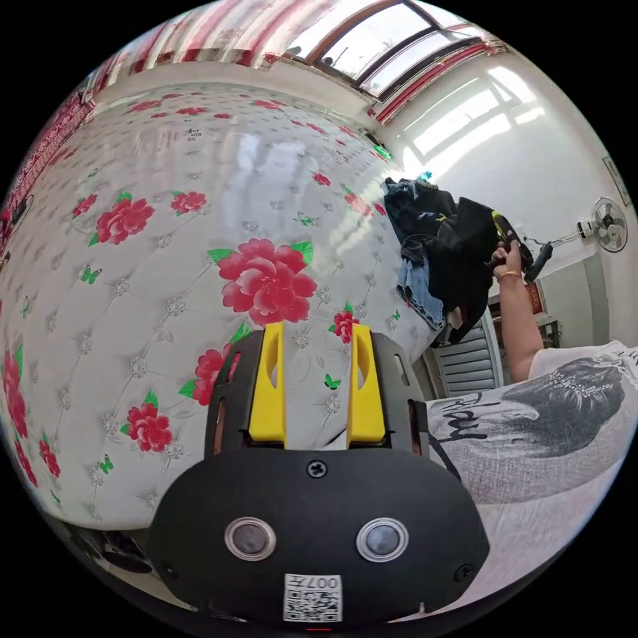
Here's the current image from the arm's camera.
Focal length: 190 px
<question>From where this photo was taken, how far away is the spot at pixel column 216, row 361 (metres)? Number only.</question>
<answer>0.284</answer>
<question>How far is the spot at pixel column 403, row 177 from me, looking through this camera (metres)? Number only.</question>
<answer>1.358</answer>
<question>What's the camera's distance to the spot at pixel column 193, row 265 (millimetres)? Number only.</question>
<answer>301</answer>
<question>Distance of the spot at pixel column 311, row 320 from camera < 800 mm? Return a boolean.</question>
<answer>true</answer>
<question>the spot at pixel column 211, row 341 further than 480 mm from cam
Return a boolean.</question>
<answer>false</answer>
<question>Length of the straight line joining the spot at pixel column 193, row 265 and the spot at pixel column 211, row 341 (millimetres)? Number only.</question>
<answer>155</answer>
